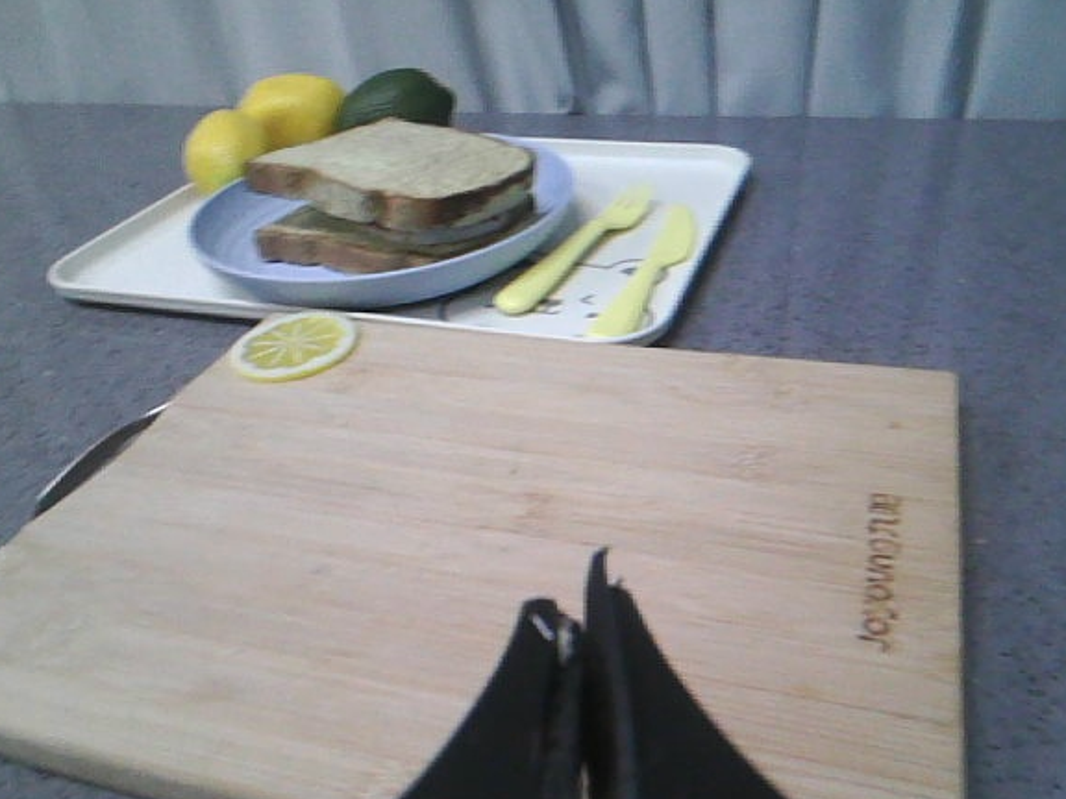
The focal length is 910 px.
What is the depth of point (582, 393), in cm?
38.7
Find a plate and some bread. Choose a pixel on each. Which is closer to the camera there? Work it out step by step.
Plate: pixel (224, 224), depth ≈ 55.0 cm
Bread: pixel (389, 172), depth ≈ 48.9 cm
Comparison: 48.9 < 55.0
Closer: bread
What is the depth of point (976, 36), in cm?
65.1
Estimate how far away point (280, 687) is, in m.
0.274
